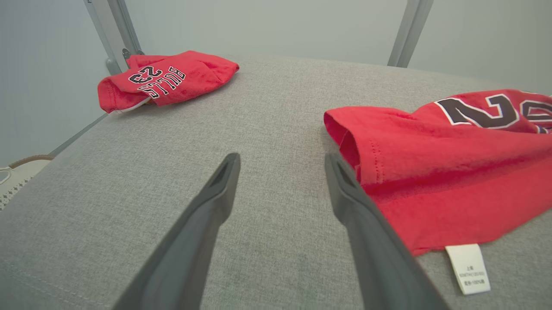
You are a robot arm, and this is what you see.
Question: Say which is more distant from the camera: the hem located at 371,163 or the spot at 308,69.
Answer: The spot at 308,69

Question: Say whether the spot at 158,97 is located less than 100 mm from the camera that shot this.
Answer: Nope

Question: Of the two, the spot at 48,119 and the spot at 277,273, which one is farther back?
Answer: The spot at 48,119

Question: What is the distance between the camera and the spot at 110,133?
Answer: 261 mm

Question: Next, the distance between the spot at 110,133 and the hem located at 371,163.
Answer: 301 mm

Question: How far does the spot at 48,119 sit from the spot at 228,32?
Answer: 631 mm

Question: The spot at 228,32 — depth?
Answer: 747 mm

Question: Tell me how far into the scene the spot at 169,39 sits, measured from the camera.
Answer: 811 mm

